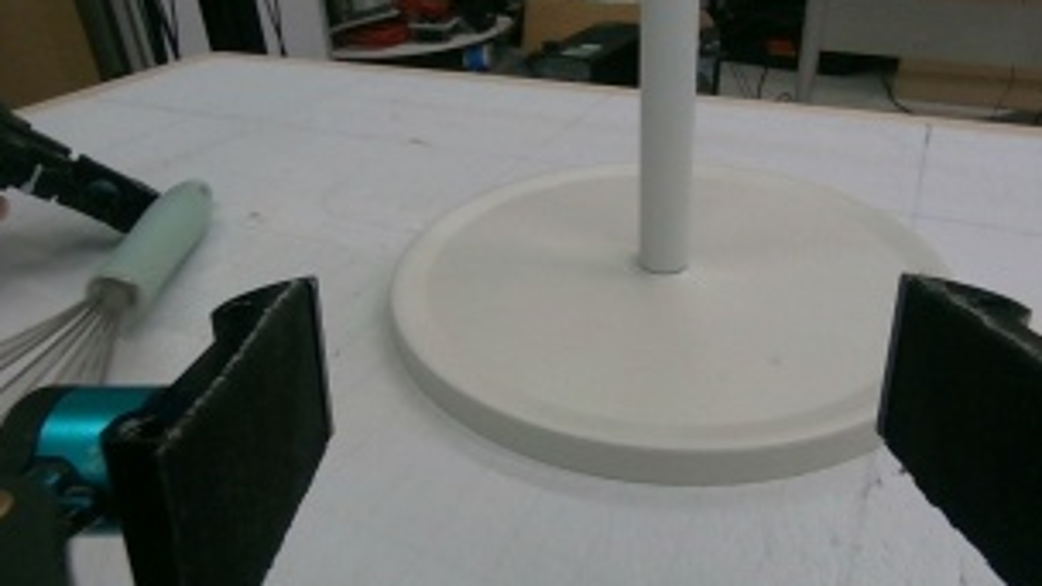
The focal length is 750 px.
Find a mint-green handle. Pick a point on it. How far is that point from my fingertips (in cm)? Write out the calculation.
Where the fingertips would meet: at (586, 333), depth ≈ 11.2 cm
Mint-green handle: at (125, 282), depth ≈ 29.0 cm
Forward = object depth − fingertip depth = 29.0 − 11.2 = 17.8 cm
Right of the fingertips ≈ -16.6 cm
Down from the fingertips ≈ -0.9 cm
Distance = √(forward² + right² + down²) = √(17.8² + (-16.6)² + (-0.9)²) = 24.4 cm
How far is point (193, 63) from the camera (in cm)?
67.2
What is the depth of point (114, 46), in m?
2.070
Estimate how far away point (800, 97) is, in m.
2.051
